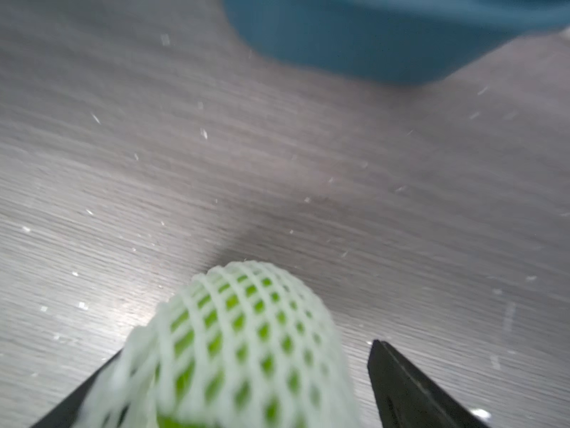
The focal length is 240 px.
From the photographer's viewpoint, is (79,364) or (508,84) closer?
(79,364)

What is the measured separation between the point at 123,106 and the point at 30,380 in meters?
0.154

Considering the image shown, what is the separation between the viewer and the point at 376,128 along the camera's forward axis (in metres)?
0.143

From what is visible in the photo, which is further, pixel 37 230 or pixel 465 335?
pixel 465 335

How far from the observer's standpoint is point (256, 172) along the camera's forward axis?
135 millimetres

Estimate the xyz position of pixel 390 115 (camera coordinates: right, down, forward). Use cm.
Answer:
(5.9, -5.2, 14.4)

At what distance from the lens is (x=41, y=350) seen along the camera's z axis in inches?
4.78

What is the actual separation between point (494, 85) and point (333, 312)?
15.2 cm

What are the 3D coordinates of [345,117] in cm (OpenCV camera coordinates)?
(3.4, -5.1, 14.1)

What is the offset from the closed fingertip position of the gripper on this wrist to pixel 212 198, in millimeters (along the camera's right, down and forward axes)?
(-33, -60, 38)

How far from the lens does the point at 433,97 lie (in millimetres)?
146

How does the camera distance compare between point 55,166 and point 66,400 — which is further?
point 55,166

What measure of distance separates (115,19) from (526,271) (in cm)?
27.0

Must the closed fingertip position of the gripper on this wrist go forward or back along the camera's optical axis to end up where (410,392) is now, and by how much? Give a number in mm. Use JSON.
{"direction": "back", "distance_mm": 19}

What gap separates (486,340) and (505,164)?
9.5 cm

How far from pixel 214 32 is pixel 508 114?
0.567 feet

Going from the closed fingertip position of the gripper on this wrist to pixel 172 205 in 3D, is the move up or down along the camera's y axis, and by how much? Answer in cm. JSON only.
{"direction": "up", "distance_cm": 5.6}

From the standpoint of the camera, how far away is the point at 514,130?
15.2 cm

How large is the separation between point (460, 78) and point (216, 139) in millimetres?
143

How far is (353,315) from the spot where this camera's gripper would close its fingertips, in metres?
0.067

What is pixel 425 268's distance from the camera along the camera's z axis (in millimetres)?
146

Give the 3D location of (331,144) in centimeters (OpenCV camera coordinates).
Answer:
(2.6, -3.7, 14.0)

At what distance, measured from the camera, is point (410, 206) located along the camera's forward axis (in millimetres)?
145

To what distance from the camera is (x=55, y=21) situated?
12.2 centimetres

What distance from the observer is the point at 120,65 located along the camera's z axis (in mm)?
126
